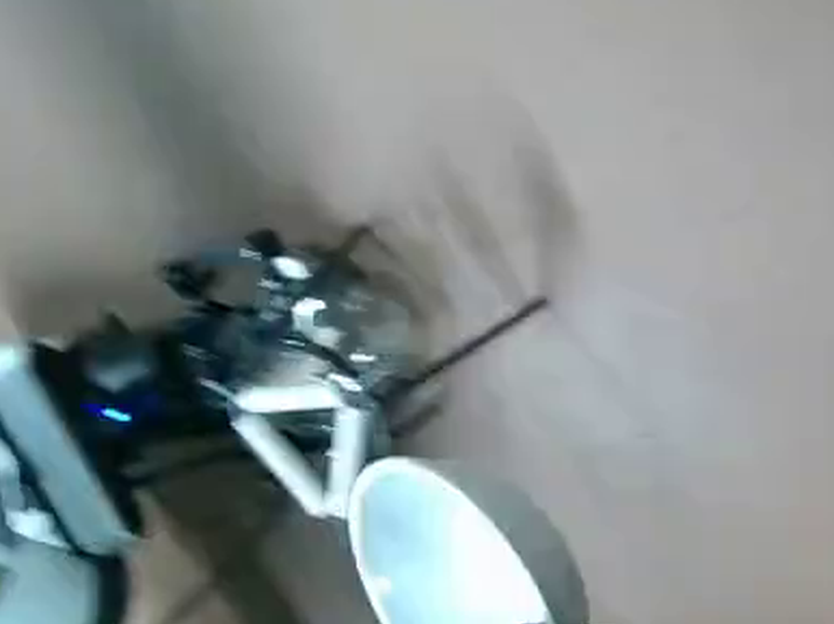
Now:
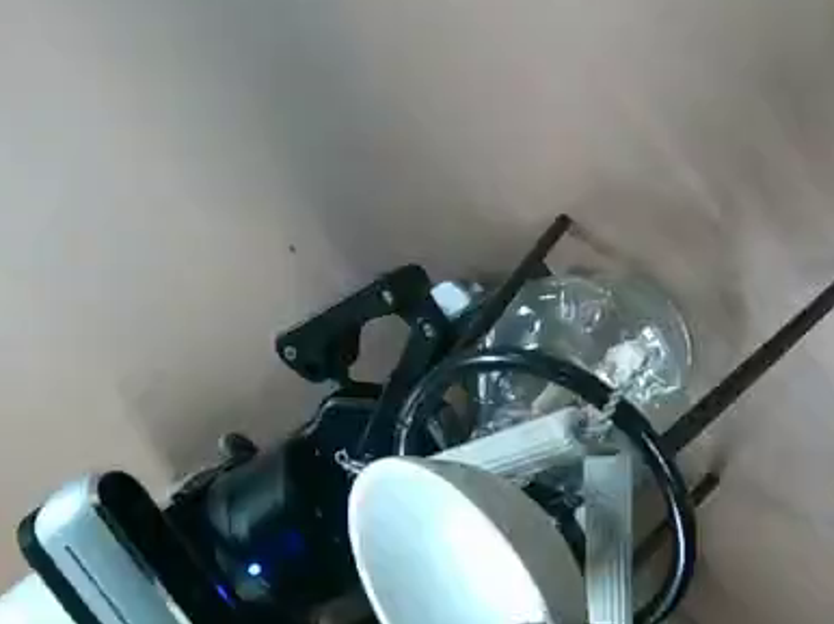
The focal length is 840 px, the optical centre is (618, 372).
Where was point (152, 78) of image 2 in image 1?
[29, 31]
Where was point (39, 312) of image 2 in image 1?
out of view
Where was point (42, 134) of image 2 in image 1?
out of view
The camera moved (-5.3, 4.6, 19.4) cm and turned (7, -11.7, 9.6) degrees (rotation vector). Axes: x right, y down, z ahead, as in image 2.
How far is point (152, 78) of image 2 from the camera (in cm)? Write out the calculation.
Match in image 1: (29, 31)
Lens distortion: small
Without the rotation = (29, 31) rotated by (-7, 11.7, -9.6) degrees = (237, 250)
Disparity in y = 250 − 78 = 172 px
Pixels from centre = 250 − 372 = -122 px
Depth = (focal length × move down − pixels from centre × move ahead) / disparity = (840 × 4.6 − (-122) × 19.4) / 172 = (3864 − (-2366.8)) / 172 = 6230.8 / 172 = 36.2 cm
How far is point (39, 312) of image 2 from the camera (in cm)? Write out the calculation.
Match in image 1: out of view, so can't triangulate
Estimated depth ≈ 47.0 cm
